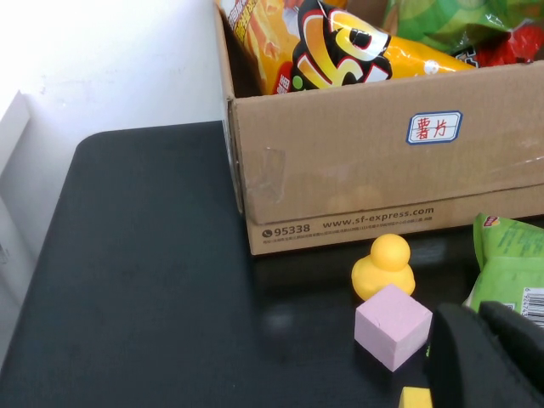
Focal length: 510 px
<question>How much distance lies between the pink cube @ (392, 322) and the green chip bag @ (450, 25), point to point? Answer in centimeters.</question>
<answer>21.7</answer>
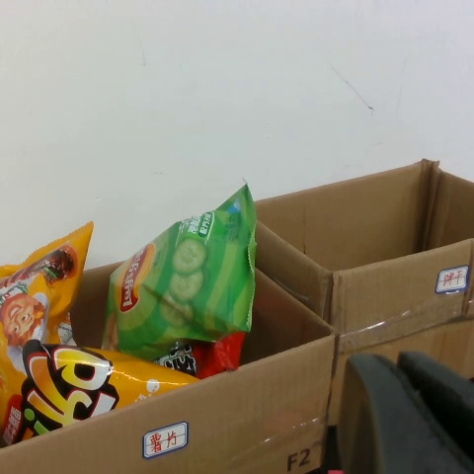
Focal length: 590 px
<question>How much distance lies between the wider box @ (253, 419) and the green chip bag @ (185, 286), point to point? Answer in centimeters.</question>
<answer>13.1</answer>
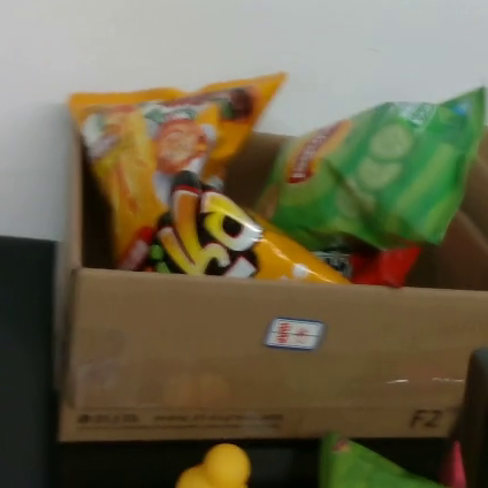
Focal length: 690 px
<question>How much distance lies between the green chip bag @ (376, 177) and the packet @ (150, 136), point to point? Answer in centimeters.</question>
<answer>15.3</answer>
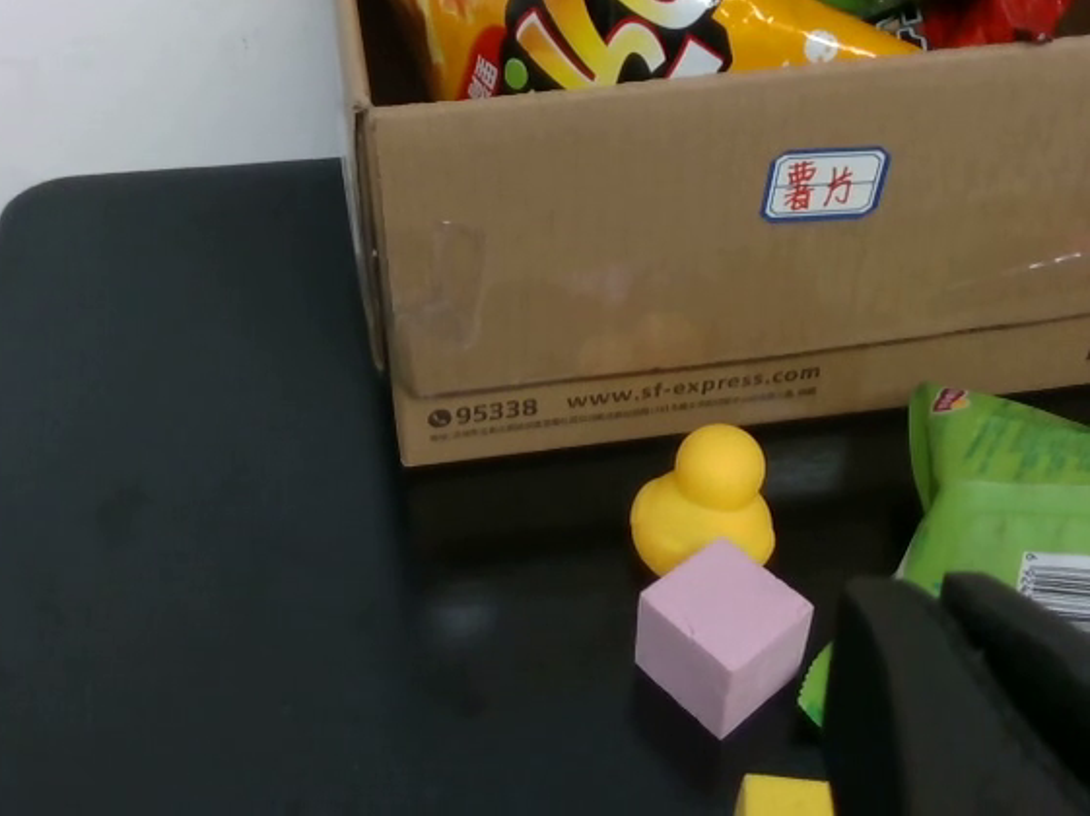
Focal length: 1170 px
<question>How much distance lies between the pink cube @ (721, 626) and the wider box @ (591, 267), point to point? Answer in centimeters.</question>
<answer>12.0</answer>
